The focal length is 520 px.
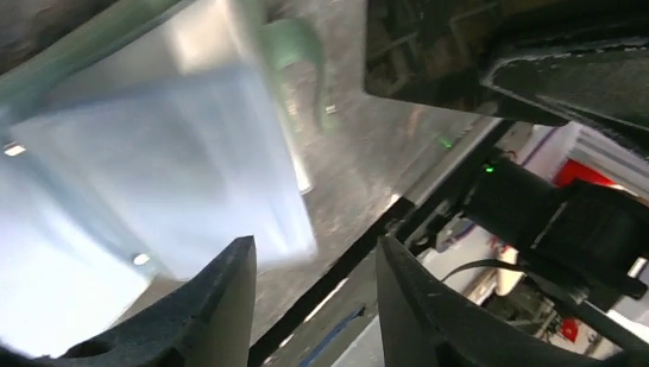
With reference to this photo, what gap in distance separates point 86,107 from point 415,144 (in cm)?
23.5

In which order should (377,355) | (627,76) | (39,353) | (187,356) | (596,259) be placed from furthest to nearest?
(377,355) → (596,259) → (39,353) → (627,76) → (187,356)

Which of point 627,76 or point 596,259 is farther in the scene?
point 596,259

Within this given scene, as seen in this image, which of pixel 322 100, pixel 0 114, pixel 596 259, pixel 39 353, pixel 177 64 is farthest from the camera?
pixel 596 259

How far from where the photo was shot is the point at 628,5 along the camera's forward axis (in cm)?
9.2

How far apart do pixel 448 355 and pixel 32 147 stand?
0.11 m

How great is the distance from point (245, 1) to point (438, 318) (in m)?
0.12

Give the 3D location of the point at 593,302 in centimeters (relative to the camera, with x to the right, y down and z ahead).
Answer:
(19.3, 8.5, 36.9)

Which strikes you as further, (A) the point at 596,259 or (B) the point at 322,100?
(A) the point at 596,259

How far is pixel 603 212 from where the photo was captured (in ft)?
1.22

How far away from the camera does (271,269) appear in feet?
0.92

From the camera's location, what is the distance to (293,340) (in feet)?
1.17

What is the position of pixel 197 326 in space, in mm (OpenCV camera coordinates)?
(-20, 23, 82)

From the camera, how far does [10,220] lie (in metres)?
0.14

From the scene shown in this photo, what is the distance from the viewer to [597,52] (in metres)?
0.10

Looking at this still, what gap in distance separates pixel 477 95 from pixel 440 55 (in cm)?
1.4

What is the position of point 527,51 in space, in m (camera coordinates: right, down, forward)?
(0.040, -0.026, 0.102)

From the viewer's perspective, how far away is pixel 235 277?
108mm

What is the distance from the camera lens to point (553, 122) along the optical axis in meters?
0.12

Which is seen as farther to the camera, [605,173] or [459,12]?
[605,173]

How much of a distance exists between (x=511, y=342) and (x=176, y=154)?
0.10 metres

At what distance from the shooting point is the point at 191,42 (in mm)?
148

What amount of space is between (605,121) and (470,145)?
0.30 metres
